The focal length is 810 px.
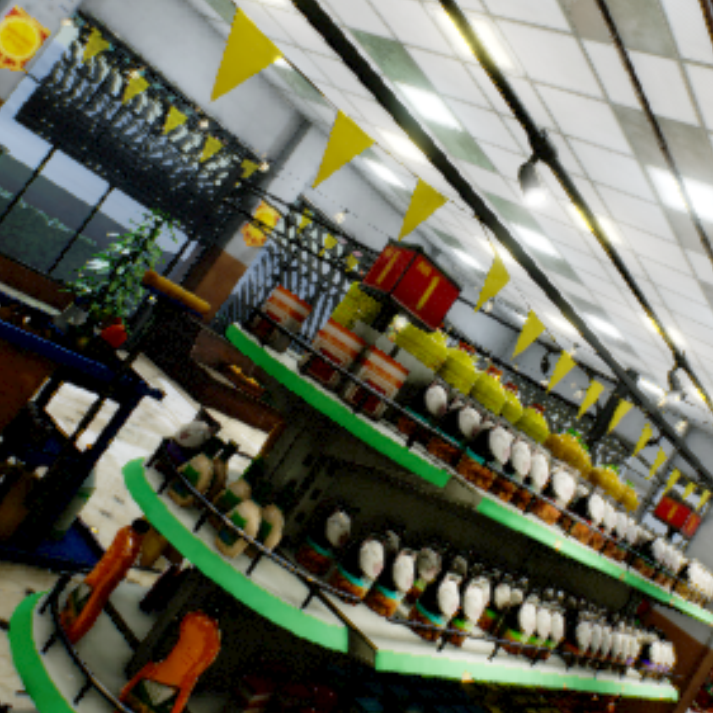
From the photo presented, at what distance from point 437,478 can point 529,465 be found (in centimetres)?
54

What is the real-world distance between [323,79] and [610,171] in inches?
199

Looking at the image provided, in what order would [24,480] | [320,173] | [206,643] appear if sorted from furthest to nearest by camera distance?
1. [24,480]
2. [320,173]
3. [206,643]

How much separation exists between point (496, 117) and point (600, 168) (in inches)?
50.9

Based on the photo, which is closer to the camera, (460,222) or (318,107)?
(318,107)

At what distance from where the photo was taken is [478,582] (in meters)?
3.35

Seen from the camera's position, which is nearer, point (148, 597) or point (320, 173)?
point (320, 173)

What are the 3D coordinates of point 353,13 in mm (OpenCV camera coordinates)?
(-6, -3653, 8296)

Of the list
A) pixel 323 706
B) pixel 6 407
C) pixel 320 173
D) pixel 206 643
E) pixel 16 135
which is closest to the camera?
pixel 206 643

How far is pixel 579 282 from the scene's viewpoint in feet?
42.7

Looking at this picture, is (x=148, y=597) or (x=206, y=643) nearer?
(x=206, y=643)

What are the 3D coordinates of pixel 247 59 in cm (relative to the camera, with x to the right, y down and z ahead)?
(-33, -94, 250)

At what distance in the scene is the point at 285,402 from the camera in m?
3.10

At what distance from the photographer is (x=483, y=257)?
631 inches

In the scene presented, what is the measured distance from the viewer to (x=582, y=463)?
525 cm

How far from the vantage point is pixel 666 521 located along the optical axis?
6.36 meters

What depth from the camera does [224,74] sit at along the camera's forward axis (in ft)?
8.12

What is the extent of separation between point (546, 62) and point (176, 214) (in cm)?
839

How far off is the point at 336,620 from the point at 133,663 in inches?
30.6

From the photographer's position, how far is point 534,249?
12.9m

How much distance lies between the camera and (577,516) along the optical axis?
3419 mm

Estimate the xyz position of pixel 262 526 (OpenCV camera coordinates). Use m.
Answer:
(-0.29, 0.54, 2.78)

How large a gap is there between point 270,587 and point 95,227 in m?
21.2
